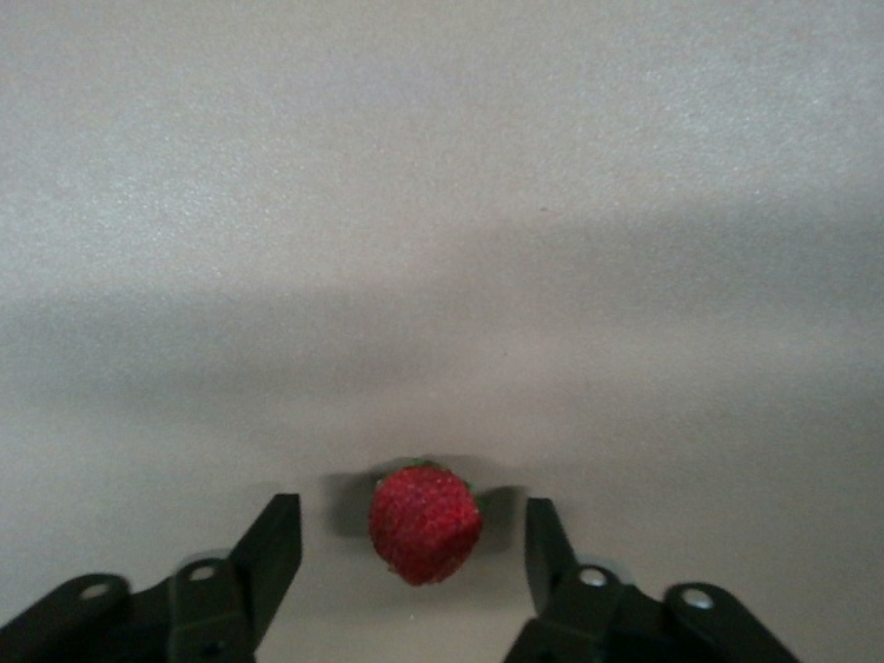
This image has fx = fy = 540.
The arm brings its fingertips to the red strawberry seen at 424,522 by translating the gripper 5 millimetres to the right, 17 millimetres up and 27 millimetres back.
